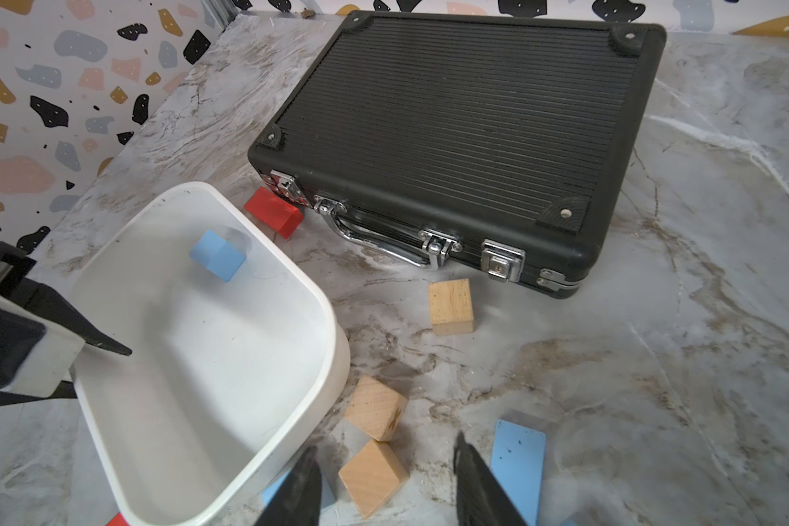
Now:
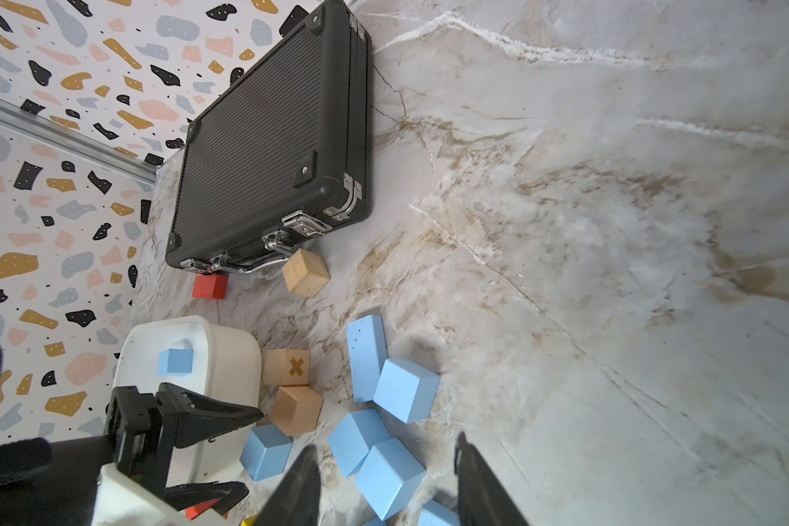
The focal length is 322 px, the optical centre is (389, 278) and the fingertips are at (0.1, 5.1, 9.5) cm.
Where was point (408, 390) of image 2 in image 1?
out of view
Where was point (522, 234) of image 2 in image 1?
out of view
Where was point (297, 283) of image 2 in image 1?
[449, 320]
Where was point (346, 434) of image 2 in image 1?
out of view
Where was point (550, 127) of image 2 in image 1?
out of view
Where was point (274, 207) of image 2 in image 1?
[483, 220]
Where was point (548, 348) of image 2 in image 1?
out of view
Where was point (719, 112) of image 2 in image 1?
out of view
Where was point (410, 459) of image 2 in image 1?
out of view
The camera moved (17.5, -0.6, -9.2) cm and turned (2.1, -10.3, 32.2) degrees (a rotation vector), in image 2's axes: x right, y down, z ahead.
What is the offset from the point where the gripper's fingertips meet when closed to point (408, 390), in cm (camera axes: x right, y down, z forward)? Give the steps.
Same point in image 1: out of view, so can't triangulate
Estimated depth ≈ 21.2 cm
Right of the camera ≈ 1.3 cm
Down from the camera ≈ 6.9 cm
Offset = (right, down, depth) − fingertips = (1.3, 6.9, 21.2) − (0.1, 5.1, 9.5) = (1.2, 1.8, 11.7) cm
Is that point where the fingertips would close? no
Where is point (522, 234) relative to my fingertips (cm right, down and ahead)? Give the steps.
Same point in image 1: out of view, so can't triangulate
Estimated depth ≈ 21.8 cm
Right of the camera ≈ 9.0 cm
Down from the camera ≈ -2.8 cm
Offset = (right, down, depth) − fingertips = (9.0, -2.8, 21.8) − (0.1, 5.1, 9.5) = (8.9, -7.9, 12.3) cm
Is that point where the fingertips would close? no
